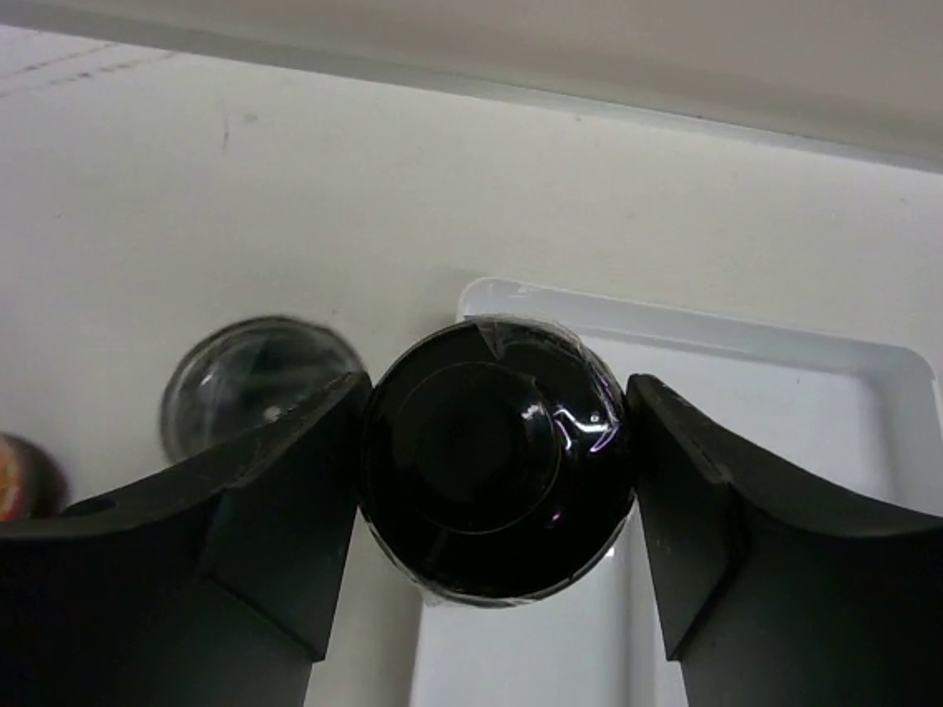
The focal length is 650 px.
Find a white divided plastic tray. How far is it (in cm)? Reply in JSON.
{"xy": [842, 407], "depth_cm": 38.6}
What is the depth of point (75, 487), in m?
0.295
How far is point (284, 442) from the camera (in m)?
0.102
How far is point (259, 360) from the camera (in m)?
0.203
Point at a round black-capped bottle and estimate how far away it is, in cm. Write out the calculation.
Pixel: (495, 475)
Edges: (496, 317), (496, 604)
Size in pixels = 604 - 317 = 287 px
True size ≈ 5.8 cm
Distance from the camera = focal length × true size / size in pixels = 650 × 5.8 / 287 = 13.1 cm
